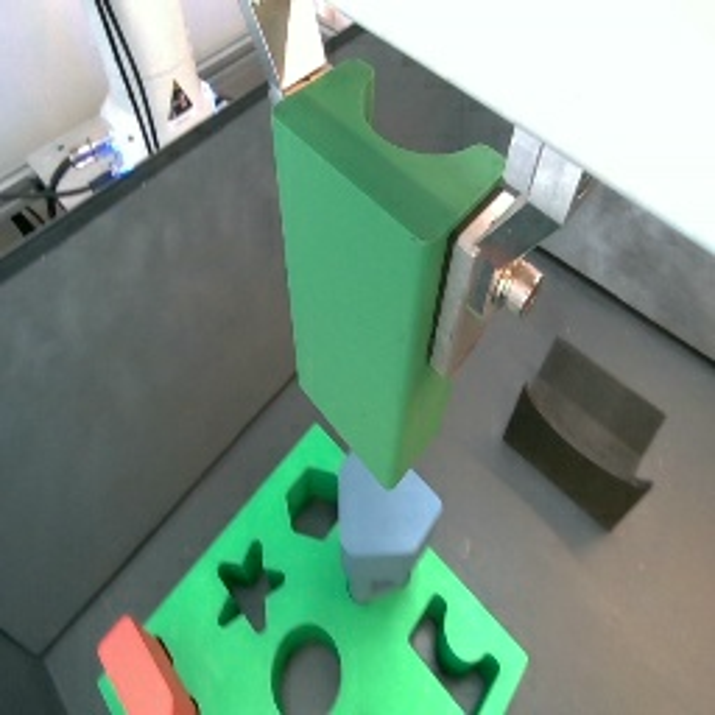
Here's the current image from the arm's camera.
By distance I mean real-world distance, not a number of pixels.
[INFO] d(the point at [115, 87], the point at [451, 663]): 0.62 meters
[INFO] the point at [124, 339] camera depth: 0.41 meters
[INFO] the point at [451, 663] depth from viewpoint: 0.35 meters
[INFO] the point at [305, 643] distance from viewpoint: 0.38 meters
